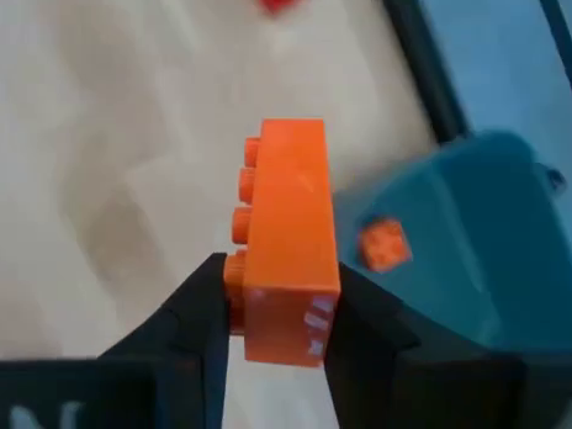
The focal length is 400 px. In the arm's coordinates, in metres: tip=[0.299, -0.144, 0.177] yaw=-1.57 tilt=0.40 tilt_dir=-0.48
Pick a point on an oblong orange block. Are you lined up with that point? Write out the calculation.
Oblong orange block: at (286, 257)
Going straight down, the gripper lands at: (270, 274)
Offset right in the picture: about -0.005 m (measured parallel to the ground, though from here the point appears right of the landing spot)
Offset up in the picture: about 0.009 m
Picture right, in the arm's axes = (cos(yaw), sin(yaw)) = (cos(-1.57), sin(-1.57)) = (0.001, -1.000)
Picture up, in the arm's axes = (-sin(yaw), cos(yaw)) = (1.000, 0.001)
Move = offset right * picture right + offset up * picture up = -0.005 * (0.001, -1.000) + 0.009 * (1.000, 0.001) = (0.009, 0.005) m
Target = tip + move = (0.299, -0.144) + (0.009, 0.005) = (0.308, -0.139) m
Length of the move = sqrt(0.009^2 + 0.005^2) = 0.010 m
Lined up (within 0.02 m)? 0.010 < 0.02, so yes
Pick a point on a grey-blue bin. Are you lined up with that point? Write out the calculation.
Grey-blue bin: at (481, 232)
Going straight down, the gripper lands at: (270, 274)
Offset right in the picture: about 0.236 m
Offset up in the picture: about -0.004 m
Picture right, in the arm's axes = (cos(yaw), sin(yaw)) = (cos(-1.57), sin(-1.57)) = (0.001, -1.000)
Picture up, in the arm's axes = (-sin(yaw), cos(yaw)) = (1.000, 0.001)
Move = offset right * picture right + offset up * picture up = 0.236 * (0.001, -1.000) + (-0.004) * (1.000, 0.001) = (-0.004, -0.236) m
Target = tip + move = (0.299, -0.144) + (-0.004, -0.236) = (0.295, -0.380) m
Length of the move = sqrt((-0.004)^2 + (-0.236)^2) = 0.236 m
Lined up (within 0.02 m)? 0.236 >= 0.02, so no
